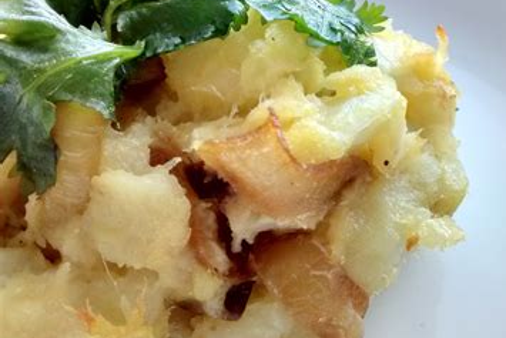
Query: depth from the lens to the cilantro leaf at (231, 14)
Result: Approximately 22.8cm
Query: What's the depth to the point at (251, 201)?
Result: Approximately 21.6cm
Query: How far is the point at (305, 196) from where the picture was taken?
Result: Approximately 21.9cm
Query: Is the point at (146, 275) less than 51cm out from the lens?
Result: Yes
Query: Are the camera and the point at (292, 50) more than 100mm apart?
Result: Yes
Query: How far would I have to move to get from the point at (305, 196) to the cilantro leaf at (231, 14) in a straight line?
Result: Approximately 3.4cm
